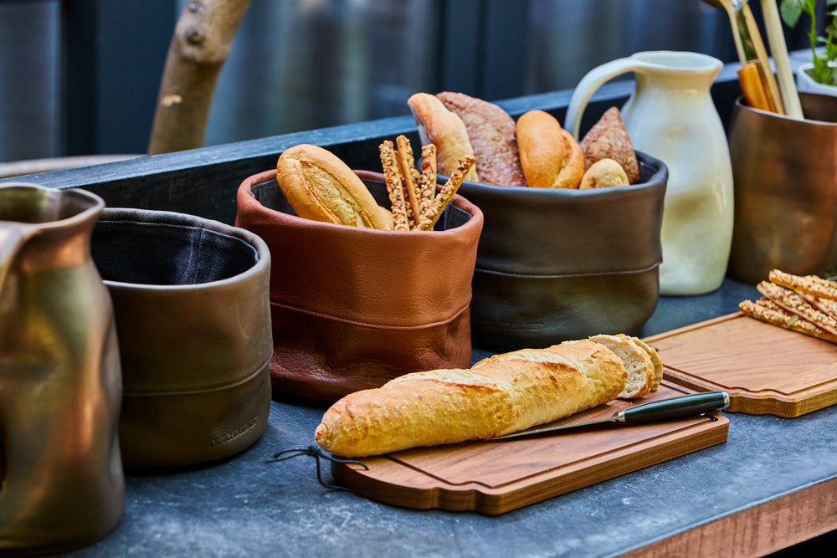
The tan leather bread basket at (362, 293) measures 0.21 m across.
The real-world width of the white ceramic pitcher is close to 0.16 m.
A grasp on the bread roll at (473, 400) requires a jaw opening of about 0.06 m.
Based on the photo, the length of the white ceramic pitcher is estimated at 0.26 m.
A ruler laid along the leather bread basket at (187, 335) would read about 0.20 m.
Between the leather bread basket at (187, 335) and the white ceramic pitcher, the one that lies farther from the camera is the white ceramic pitcher.
